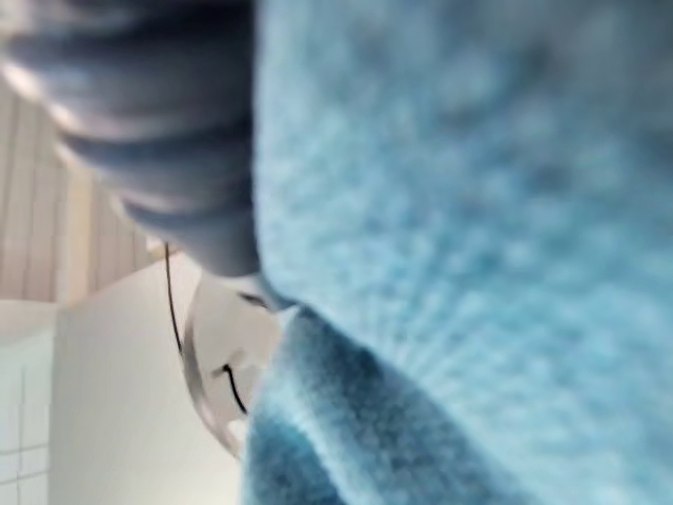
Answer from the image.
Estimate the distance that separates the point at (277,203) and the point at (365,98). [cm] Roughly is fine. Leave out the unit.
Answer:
3
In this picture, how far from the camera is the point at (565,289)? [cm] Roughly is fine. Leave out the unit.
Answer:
4
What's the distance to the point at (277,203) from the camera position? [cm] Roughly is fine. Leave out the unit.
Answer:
7
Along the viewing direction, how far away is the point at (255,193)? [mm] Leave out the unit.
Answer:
73
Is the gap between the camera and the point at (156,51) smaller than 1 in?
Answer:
No.
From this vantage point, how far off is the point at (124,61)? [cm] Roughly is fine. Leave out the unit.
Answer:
6
